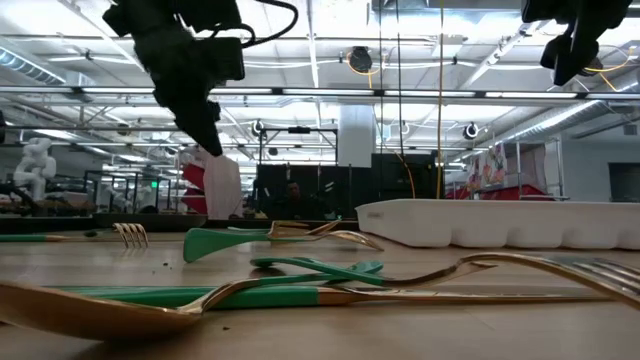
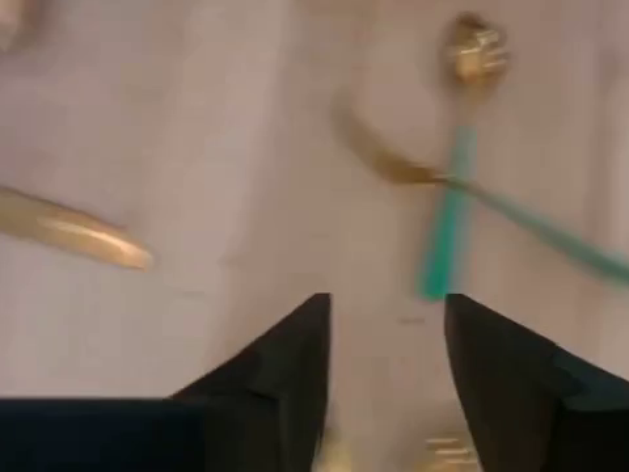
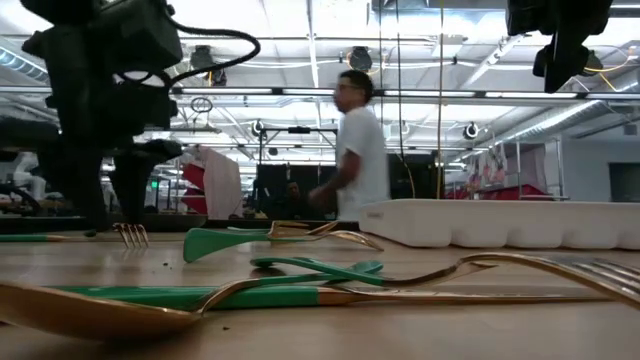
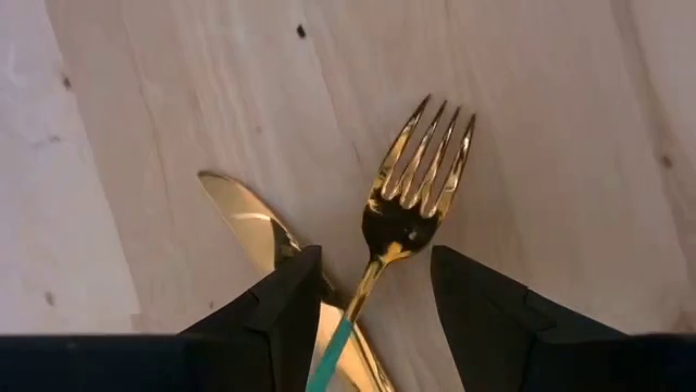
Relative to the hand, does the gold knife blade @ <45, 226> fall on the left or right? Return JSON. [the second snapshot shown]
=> {"value": "left"}
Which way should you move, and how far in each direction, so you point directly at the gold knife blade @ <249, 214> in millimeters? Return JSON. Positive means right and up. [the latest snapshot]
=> {"right_mm": -46, "up_mm": 8}
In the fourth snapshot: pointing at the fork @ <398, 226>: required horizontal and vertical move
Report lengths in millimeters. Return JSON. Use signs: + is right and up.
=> {"right_mm": 5, "up_mm": 9}
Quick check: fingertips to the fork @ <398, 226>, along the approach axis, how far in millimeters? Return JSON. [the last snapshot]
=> {"value_mm": 7}
